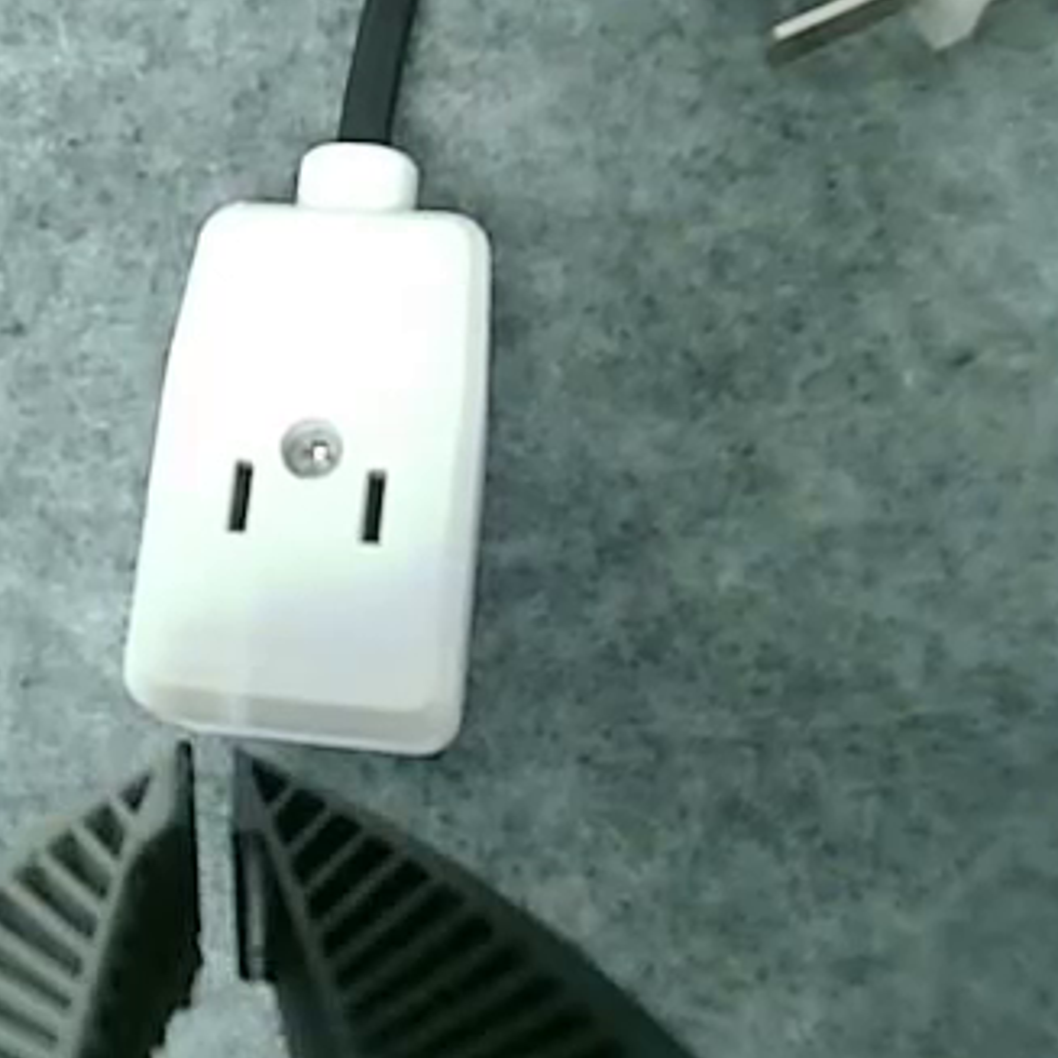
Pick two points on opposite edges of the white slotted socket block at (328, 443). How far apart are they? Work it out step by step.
Actual size ≈ 3.0 cm
Edges: (156, 425), (484, 461)
Size in pixels = sqrt((484 - 156)^2 + (461 - 425)^2) = 330 px
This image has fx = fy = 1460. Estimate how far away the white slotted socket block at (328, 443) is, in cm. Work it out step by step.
Depth = focal length * actual size / size in pixels = 1460 * 3.0 / 330 = 13.3 cm
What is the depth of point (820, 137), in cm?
14.7
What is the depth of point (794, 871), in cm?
14.3
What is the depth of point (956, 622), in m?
0.14
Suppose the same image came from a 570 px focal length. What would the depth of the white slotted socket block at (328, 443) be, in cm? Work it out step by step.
Depth = focal length * actual size / size in pixels = 570 * 3.0 / 330 = 5.2 cm
